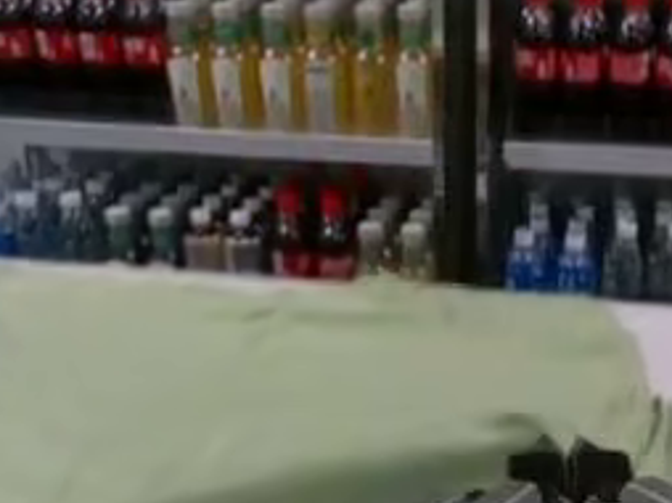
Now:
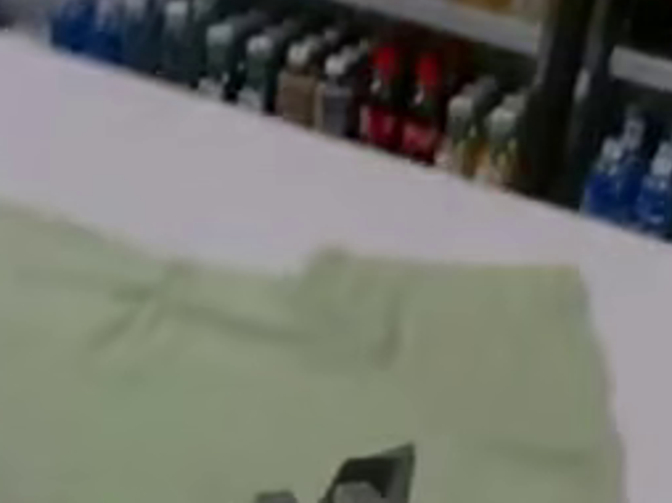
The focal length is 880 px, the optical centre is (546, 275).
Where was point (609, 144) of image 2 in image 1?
[520, 233]
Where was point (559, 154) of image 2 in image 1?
[474, 254]
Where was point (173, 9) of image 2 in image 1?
[66, 199]
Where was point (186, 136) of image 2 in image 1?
[120, 308]
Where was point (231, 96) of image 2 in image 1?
[140, 266]
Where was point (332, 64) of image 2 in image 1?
[235, 217]
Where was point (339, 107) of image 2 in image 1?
[251, 257]
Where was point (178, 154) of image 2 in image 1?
[117, 327]
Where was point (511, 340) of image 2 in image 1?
[480, 422]
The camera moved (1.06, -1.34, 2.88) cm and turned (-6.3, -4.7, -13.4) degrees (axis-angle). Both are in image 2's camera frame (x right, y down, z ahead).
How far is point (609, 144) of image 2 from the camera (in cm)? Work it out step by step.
In image 1: (520, 233)
Lens distortion: small
Without the rotation = (520, 233) rotated by (6.3, 4.7, 13.4) degrees = (614, 139)
Shift in x = 614 − 609 = 5 px, too small to triangulate
Depth by eye ≈ 137.4 cm
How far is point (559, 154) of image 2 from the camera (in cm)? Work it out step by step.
In image 1: (474, 254)
Lens distortion: small
Without the rotation = (474, 254) rotated by (6.3, 4.7, 13.4) degrees = (564, 150)
Shift in x = 564 − 559 = 5 px, too small to triangulate
Depth by eye ≈ 134.9 cm
